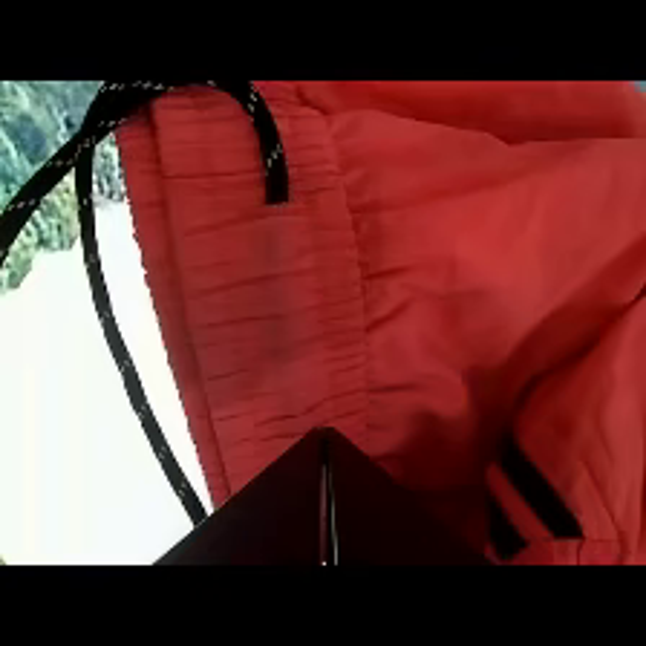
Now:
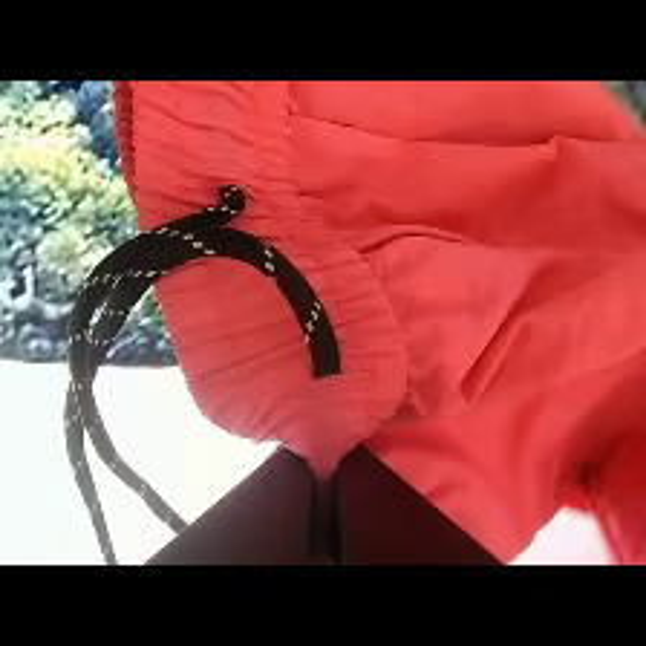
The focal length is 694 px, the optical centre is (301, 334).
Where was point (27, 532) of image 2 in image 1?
out of view
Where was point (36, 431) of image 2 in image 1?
out of view
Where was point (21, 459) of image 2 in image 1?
out of view
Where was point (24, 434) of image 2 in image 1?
out of view
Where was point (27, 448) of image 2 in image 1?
out of view
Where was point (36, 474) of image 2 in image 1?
out of view
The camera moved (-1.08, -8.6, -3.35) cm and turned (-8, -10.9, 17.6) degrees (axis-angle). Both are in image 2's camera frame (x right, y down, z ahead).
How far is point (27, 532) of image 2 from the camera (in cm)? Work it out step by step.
Same point in image 1: out of view, so can't triangulate
Depth ≈ 20.8 cm
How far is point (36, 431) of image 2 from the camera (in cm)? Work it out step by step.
Same point in image 1: out of view, so can't triangulate
Depth ≈ 21.1 cm
